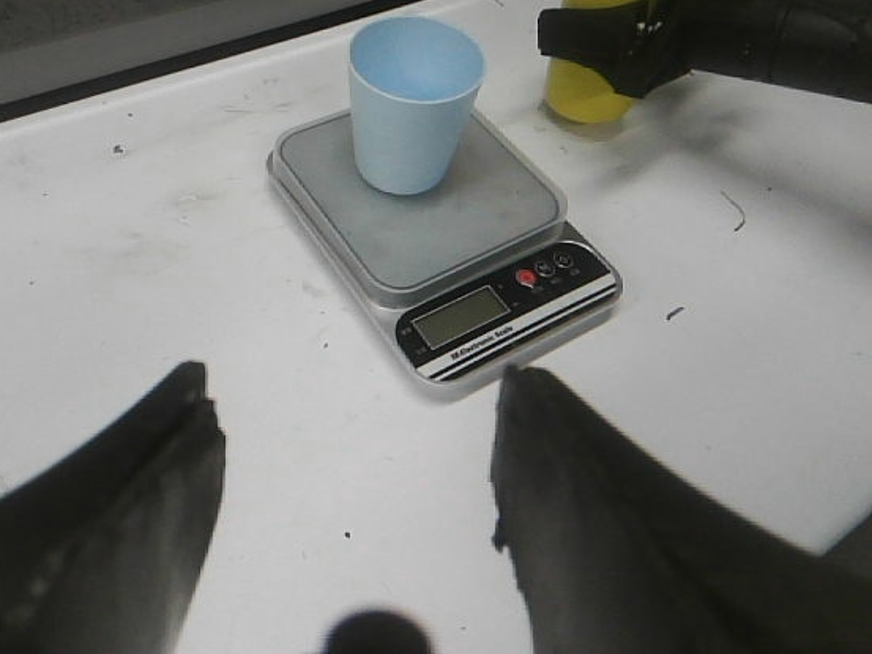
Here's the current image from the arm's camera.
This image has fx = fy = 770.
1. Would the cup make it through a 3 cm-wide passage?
nope
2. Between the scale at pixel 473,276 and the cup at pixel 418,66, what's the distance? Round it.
about 13 cm
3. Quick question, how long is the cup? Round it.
about 10 cm
